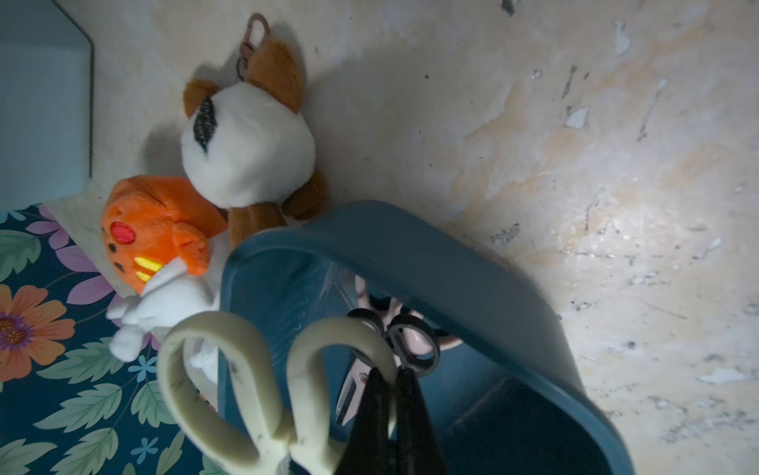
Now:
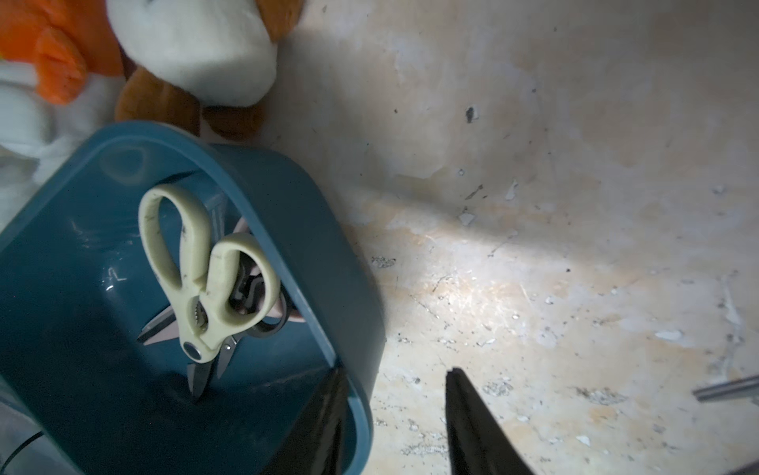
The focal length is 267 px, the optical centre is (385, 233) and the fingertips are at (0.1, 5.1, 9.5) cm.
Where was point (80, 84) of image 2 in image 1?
[207, 250]
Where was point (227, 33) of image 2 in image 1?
[261, 131]
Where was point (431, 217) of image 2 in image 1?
[531, 150]
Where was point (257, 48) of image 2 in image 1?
[288, 125]
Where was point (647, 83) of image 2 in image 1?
out of view
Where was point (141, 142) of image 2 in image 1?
[248, 259]
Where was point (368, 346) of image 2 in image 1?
[545, 336]
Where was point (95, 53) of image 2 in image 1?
[204, 222]
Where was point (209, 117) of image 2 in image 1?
[289, 211]
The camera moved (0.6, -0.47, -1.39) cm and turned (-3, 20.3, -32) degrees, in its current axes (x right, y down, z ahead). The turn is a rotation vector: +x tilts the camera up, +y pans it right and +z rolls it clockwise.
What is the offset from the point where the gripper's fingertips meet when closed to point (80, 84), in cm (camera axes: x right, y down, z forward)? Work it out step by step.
Same point in image 1: (207, 250)
Lens distortion: small
Without the rotation = (207, 250) rotated by (3, -20.3, 32) degrees = (55, 71)
Parallax in x = 55 − 80 = -25 px
Pixels from centre = 55 − 385 = -330 px
Depth = (focal length × move right − pixels from centre × move ahead) / parallax = (267 × 0.6 − (-330) × (-1.39)) / (-25) = (160.2 − 458.7) / (-25) = -298.5 / (-25) = 11.9 cm
Right of the camera ≈ -13.7 cm
Down from the camera ≈ -6.2 cm
From the fingertips = (right, down, depth) − fingertips = (-13.7, -6.2, 11.9) − (0.1, 5.1, 9.5) = (-13.8, -11.3, 2.4) cm
Would the fingertips close on that exact spot? no
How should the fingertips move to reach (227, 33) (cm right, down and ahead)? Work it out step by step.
Same point in image 1: (261, 131)
Lens distortion: small, but non-square pixels can throw off triangulation
Estimated depth ≈ 10.2 cm
Right of the camera ≈ -6.1 cm
Down from the camera ≈ -7.2 cm
From the fingertips = (right, down, depth) − fingertips = (-6.1, -7.2, 10.2) − (0.1, 5.1, 9.5) = (-6.2, -12.3, 0.7) cm
Would the fingertips close on that exact spot? no
